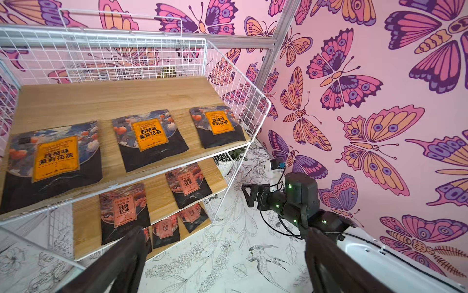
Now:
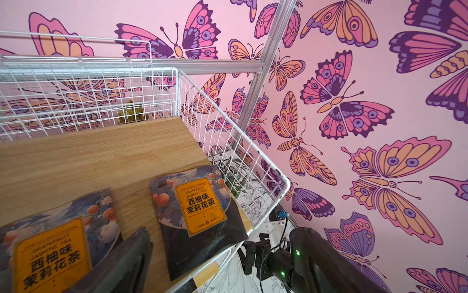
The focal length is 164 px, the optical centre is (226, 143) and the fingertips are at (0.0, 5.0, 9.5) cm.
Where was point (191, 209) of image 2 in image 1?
[214, 123]
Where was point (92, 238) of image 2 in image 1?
[164, 127]
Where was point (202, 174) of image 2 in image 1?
[220, 108]
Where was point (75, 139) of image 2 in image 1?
[139, 83]
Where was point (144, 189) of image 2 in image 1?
[186, 112]
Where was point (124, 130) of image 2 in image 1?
[169, 81]
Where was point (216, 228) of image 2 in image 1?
[228, 133]
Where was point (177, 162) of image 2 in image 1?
[205, 102]
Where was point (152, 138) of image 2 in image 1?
[188, 87]
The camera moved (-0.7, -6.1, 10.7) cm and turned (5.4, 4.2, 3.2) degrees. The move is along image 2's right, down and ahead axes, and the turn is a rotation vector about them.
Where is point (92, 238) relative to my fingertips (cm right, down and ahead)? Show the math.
Match in image 1: (164, 127)
Lens distortion: small, but non-square pixels can throw off triangulation
Estimated depth ≈ 12.3 cm
Right of the camera ≈ -10.0 cm
Down from the camera ≈ 6.7 cm
Offset = (right, down, depth) - fingertips = (-10.0, 6.7, 12.3) - (0.0, 5.0, 9.5) = (-10.0, 1.7, 2.8) cm
Would the fingertips close on that exact spot? no
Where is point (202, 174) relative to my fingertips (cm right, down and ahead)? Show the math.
Match in image 1: (220, 108)
Lens distortion: small, but non-square pixels can throw off triangulation
Estimated depth ≈ 18.7 cm
Right of the camera ≈ -2.7 cm
Down from the camera ≈ 3.2 cm
Offset = (right, down, depth) - fingertips = (-2.7, 3.2, 18.7) - (0.0, 5.0, 9.5) = (-2.7, -1.8, 9.2) cm
Would the fingertips close on that exact spot? no
